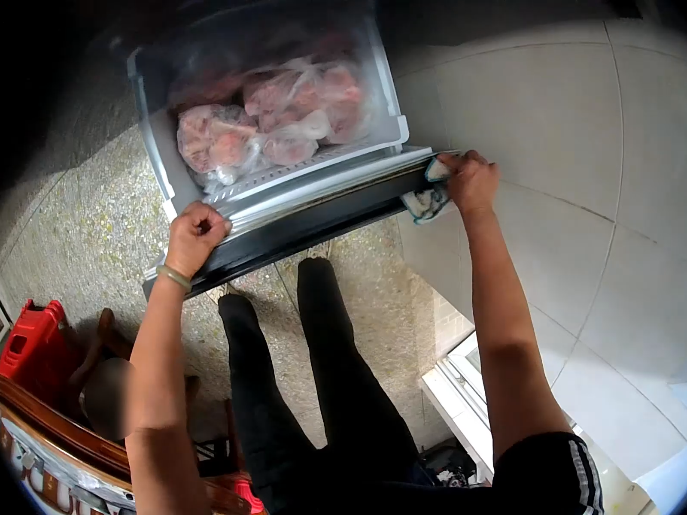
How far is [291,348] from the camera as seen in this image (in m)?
1.16

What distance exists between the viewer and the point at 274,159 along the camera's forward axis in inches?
17.67

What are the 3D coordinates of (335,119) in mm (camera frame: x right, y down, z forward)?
(-16, -244, 420)

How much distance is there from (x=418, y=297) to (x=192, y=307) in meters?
1.04

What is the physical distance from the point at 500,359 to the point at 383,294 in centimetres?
93.1

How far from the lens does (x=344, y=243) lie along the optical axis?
1.01m

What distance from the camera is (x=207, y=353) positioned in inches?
40.50

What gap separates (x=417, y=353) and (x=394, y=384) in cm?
27.3

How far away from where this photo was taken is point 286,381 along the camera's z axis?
1.24 meters

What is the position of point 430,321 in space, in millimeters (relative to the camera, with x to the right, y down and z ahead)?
(479, 354, 1369)

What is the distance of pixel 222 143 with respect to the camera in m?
0.40

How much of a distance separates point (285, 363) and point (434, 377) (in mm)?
973

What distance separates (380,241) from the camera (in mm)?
1058

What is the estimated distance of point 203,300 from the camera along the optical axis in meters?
0.93

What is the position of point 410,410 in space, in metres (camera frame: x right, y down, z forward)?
(0.491, 1.157, 1.702)

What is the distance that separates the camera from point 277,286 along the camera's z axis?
1.01 m
